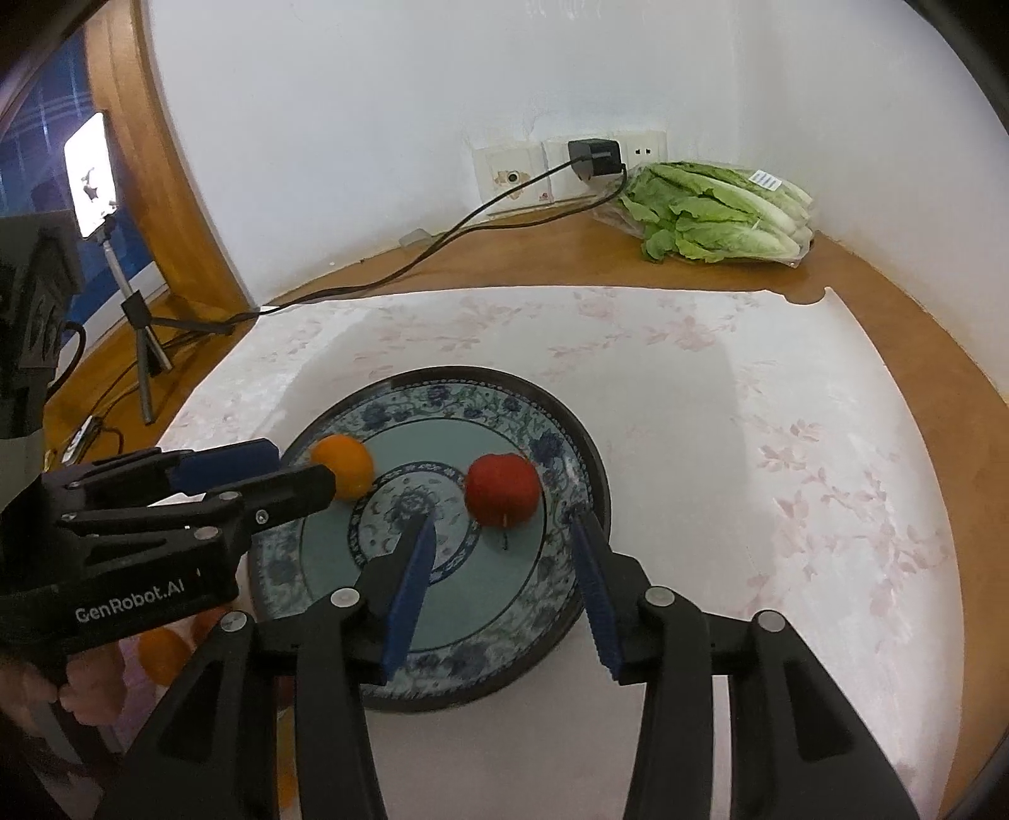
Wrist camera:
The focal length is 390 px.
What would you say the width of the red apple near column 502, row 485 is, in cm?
Approximately 3.1 cm.
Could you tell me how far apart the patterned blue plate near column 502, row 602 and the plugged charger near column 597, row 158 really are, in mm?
Roughly 425 mm.
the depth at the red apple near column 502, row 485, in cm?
Approximately 15.0 cm.
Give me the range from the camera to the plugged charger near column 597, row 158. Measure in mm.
Roughly 344 mm from the viewpoint.
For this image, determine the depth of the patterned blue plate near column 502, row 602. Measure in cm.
I'd estimate 14.1 cm.
